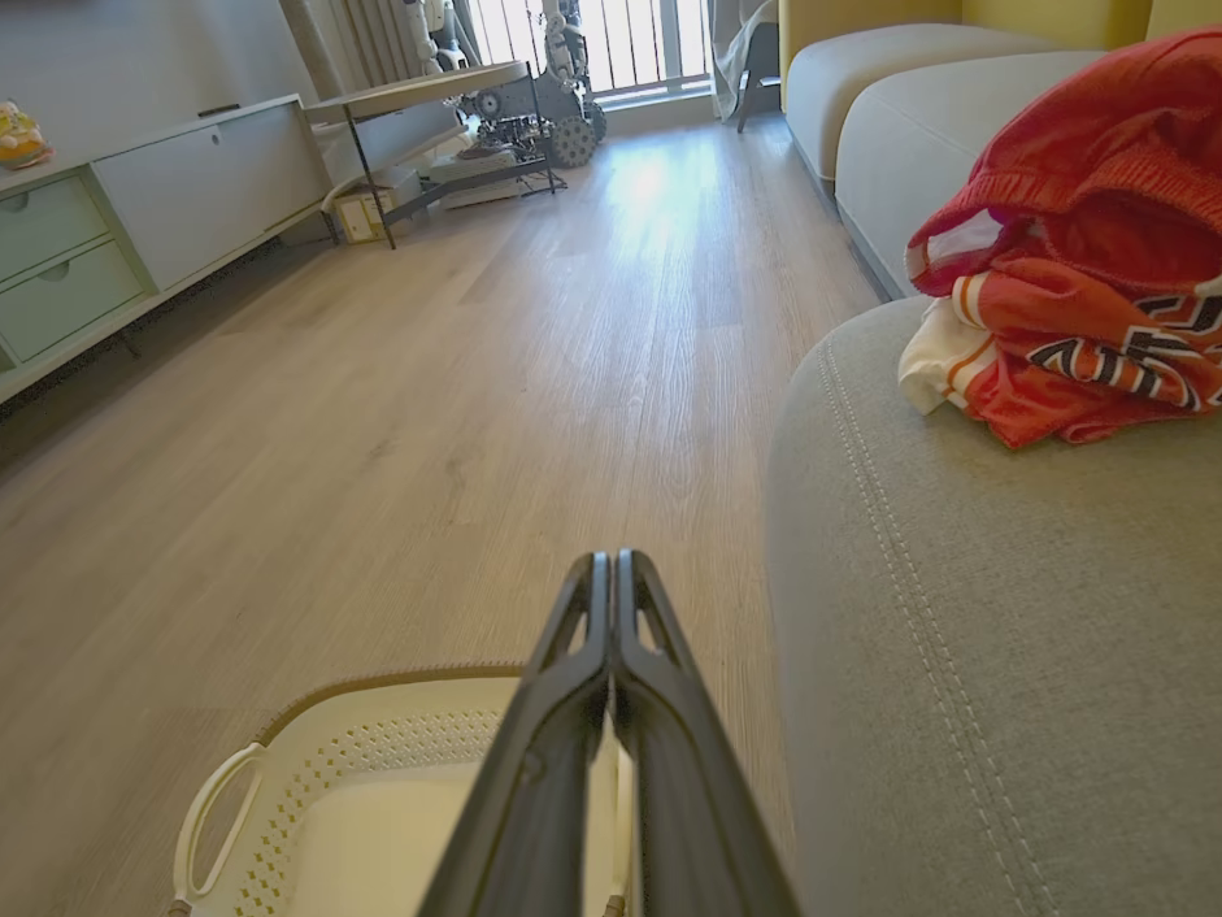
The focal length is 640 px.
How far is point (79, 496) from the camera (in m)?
1.18
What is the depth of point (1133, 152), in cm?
24.2
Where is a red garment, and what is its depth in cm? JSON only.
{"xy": [1160, 296], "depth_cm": 25.4}
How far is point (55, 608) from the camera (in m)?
0.92
